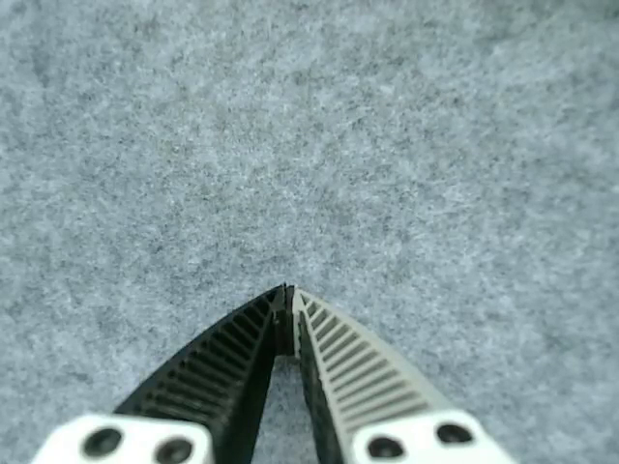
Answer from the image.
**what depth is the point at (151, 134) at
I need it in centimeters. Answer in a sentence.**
The point at (151, 134) appears at a camera distance of 12 cm.

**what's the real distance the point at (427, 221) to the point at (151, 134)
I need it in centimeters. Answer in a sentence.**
The distance of the point at (427, 221) from the point at (151, 134) is about 8 cm.

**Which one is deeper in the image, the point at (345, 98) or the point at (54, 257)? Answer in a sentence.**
As for the point at (54, 257) and the point at (345, 98), the farther away is the point at (54, 257).

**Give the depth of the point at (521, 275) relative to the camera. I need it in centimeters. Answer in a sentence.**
Measured from the camera, the point at (521, 275) is 11 cm away.

